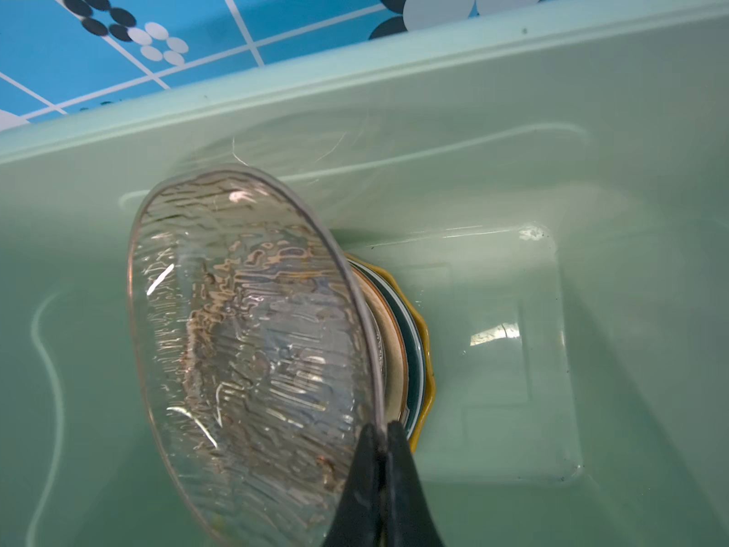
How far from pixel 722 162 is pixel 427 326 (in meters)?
0.194

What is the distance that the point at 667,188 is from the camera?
143mm

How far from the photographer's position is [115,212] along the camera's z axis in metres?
0.165

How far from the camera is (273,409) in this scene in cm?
12.6

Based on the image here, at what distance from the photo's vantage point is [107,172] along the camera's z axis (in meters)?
0.135

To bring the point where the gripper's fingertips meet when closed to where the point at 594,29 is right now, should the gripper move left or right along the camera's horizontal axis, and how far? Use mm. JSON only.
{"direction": "right", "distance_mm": 62}

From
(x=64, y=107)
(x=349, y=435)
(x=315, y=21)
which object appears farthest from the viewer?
(x=64, y=107)

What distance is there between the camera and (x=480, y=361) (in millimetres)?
260

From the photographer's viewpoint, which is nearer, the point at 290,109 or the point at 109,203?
the point at 290,109

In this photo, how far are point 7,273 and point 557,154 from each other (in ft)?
0.889

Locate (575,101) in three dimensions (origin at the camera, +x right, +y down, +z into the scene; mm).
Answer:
(77, -59, 109)

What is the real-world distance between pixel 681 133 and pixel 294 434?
190 mm

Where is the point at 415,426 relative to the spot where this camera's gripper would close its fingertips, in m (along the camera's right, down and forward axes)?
(0.037, 0.060, 0.139)

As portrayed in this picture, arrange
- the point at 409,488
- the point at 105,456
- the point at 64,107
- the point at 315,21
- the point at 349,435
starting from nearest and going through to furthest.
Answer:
the point at 409,488 < the point at 349,435 < the point at 105,456 < the point at 315,21 < the point at 64,107

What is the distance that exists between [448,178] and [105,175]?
0.164m

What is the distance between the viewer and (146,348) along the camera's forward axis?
151 mm

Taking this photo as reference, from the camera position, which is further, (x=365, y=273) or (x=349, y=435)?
(x=365, y=273)

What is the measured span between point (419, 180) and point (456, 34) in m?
0.078

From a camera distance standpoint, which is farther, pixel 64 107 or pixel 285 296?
pixel 64 107

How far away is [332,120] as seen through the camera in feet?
0.377

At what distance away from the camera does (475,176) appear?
16.4 centimetres

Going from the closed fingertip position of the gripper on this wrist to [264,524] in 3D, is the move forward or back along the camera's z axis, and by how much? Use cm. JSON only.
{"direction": "forward", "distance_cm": 3.5}

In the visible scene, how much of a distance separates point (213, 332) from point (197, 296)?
1.7 cm

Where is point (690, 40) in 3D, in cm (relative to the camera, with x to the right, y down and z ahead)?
(9.5, -6.3, 8.6)

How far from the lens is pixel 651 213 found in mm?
158

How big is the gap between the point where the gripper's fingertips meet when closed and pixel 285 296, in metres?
0.058

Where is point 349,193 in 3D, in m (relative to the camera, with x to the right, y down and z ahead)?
(-0.008, -0.044, 0.176)
